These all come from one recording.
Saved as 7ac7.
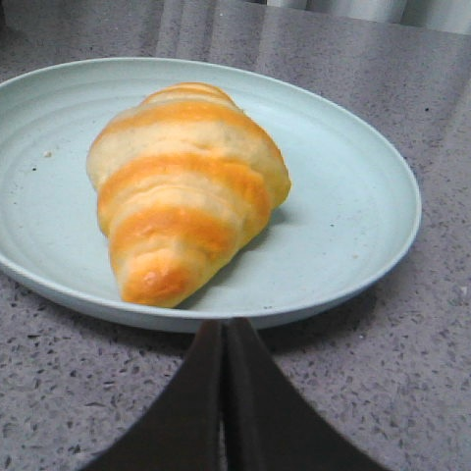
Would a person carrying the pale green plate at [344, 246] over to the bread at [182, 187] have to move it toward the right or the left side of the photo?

left

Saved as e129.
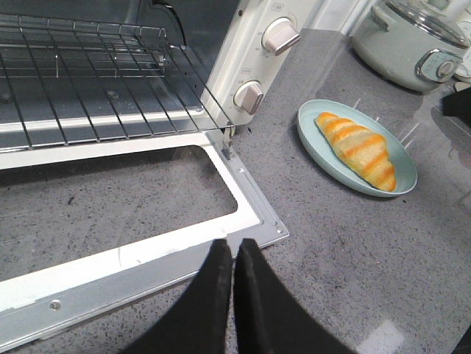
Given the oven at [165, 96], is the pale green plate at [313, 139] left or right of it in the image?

right

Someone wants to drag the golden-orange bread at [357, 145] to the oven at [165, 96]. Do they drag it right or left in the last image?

left

